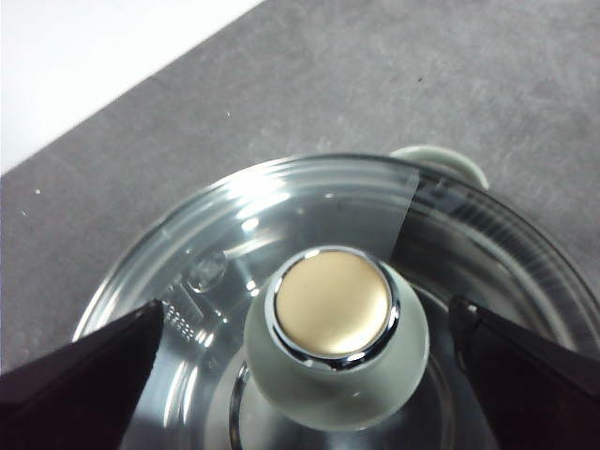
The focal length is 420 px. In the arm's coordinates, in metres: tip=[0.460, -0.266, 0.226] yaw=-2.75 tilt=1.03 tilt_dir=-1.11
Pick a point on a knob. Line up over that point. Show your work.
Knob: pixel (333, 310)
Spot straight below the gripper: (310, 327)
Error right in the image: about 0.008 m
Error up in the image: about 0.005 m
Image right, in the arm's axes = (cos(yaw), sin(yaw)) = (cos(-2.75), sin(-2.75)) = (-0.924, -0.382)
Image up, in the arm's axes = (-sin(yaw), cos(yaw)) = (0.382, -0.924)
Move = error right * image right + error up * image up = 0.008 * (-0.924, -0.382) + 0.005 * (0.382, -0.924) = (-0.005, -0.008) m
New position = tip + move = (0.460, -0.266) + (-0.005, -0.008) = (0.455, -0.274) m
Length of the move = sqrt((-0.005)^2 + (-0.008)^2) = 0.009 m
Already lined up (within 0.02 m)? 0.009 < 0.02, so yes
